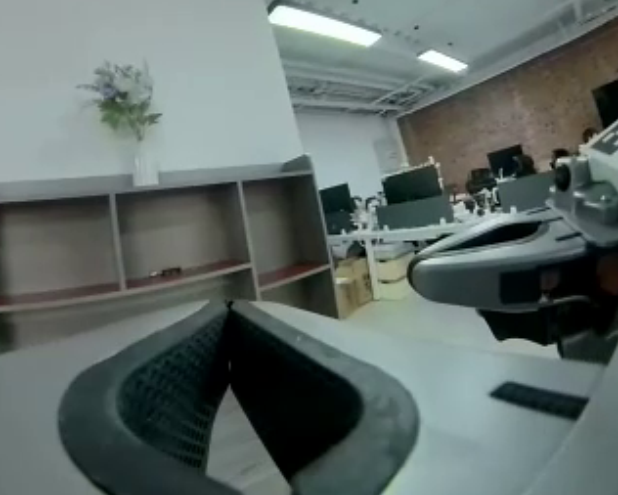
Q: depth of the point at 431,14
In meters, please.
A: around 3.09 metres
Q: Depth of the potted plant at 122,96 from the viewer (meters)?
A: around 0.52 metres
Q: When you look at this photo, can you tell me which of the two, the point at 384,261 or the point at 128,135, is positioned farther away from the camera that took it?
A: the point at 384,261
